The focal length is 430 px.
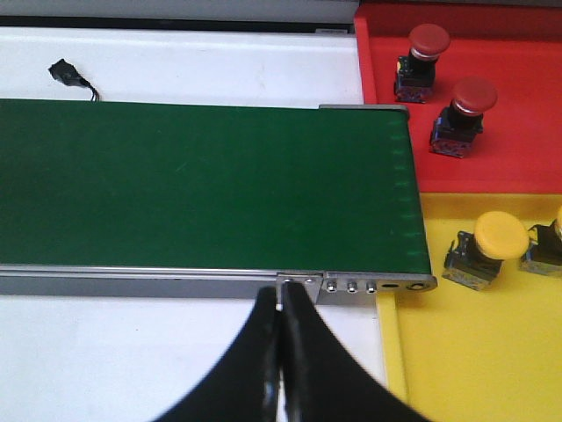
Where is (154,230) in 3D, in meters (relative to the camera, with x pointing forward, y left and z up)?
(0.316, 0.095, -0.021)

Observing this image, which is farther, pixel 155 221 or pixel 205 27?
pixel 205 27

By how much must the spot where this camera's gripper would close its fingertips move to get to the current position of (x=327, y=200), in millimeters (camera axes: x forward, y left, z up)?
(213, -33, 33)

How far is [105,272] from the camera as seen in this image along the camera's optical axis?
0.303 metres

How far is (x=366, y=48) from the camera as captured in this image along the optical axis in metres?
0.460

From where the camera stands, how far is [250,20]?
0.514 meters

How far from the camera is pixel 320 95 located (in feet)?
1.542

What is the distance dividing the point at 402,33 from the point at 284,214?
306mm

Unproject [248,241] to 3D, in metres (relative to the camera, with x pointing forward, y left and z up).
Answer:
(0.313, 0.026, -0.029)

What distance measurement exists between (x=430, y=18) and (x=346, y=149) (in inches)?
9.33

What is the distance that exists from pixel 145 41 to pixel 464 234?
0.406 meters

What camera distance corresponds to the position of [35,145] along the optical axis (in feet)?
1.146

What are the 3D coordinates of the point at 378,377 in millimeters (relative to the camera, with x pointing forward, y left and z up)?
(328, -71, -133)

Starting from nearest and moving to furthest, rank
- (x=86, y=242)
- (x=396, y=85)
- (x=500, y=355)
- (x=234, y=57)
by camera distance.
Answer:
(x=86, y=242) < (x=500, y=355) < (x=396, y=85) < (x=234, y=57)

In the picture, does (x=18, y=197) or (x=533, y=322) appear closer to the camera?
(x=18, y=197)

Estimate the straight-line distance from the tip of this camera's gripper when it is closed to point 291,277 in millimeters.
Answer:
187

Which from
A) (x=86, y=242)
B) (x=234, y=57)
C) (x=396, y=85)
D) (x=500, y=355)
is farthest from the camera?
(x=234, y=57)

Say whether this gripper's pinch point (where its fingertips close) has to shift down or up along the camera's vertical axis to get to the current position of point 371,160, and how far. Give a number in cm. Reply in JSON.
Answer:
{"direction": "up", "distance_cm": 6.5}

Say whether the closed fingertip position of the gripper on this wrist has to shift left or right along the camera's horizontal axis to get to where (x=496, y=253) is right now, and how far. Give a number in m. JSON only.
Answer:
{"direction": "right", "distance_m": 0.146}

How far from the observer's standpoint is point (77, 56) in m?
0.491

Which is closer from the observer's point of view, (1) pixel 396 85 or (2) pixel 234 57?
(1) pixel 396 85

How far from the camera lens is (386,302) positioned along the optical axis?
33.4 cm

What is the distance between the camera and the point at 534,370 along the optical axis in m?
0.332

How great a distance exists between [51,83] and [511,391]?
0.523 m

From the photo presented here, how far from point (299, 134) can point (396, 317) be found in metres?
0.166

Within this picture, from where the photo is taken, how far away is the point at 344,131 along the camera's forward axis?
0.361 m

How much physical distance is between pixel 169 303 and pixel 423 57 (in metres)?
0.318
